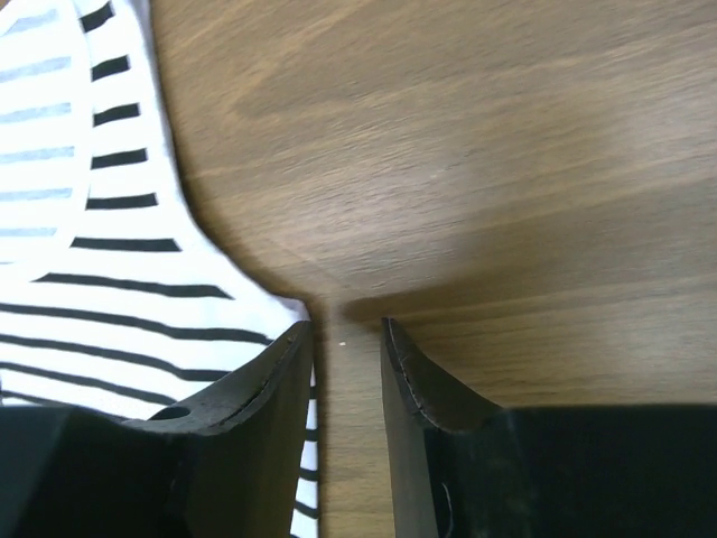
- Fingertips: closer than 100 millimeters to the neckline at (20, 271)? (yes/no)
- No
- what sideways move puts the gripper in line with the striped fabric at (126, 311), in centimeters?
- 10.2 centimeters to the left, approximately.
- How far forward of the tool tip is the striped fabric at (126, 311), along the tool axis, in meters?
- It's 0.035 meters.
